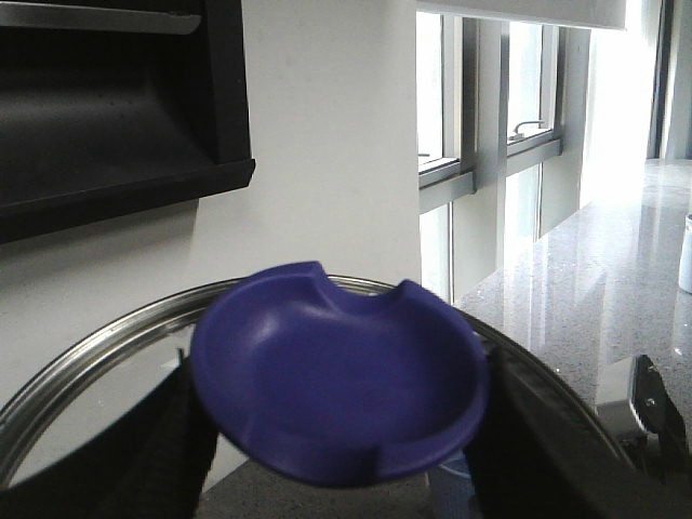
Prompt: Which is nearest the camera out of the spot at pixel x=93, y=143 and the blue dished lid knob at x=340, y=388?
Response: The blue dished lid knob at x=340, y=388

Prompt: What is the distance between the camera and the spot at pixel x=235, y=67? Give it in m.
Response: 0.400 metres

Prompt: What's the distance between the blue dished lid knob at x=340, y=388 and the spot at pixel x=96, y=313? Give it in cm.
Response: 36.2 centimetres

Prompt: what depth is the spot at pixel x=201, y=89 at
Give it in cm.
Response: 39.2 centimetres

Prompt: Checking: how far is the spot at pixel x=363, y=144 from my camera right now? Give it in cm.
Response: 66.0 centimetres

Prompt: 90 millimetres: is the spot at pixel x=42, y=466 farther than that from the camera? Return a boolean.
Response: True

